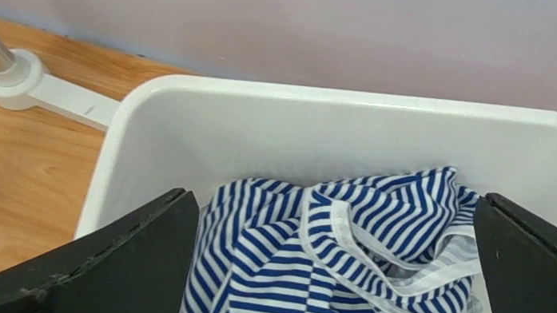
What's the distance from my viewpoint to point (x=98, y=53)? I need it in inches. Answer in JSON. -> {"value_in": 23.2}
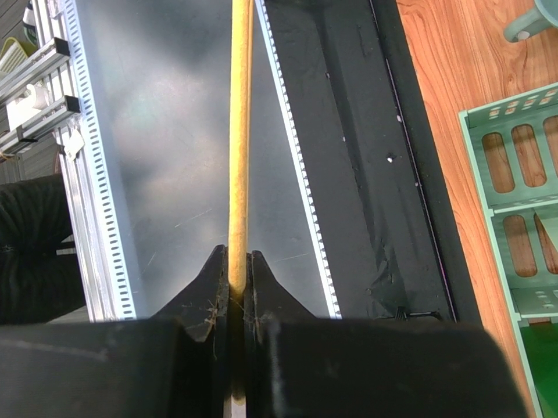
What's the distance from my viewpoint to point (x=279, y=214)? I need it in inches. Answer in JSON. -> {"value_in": 19.0}
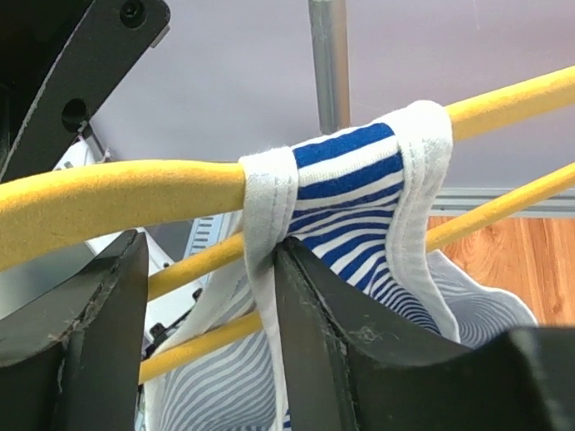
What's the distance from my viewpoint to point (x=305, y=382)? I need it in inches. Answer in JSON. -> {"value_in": 3.9}
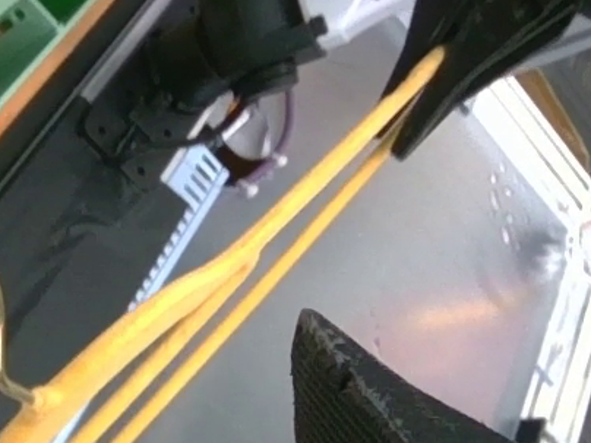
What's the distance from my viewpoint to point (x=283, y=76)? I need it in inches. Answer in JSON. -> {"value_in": 23.9}
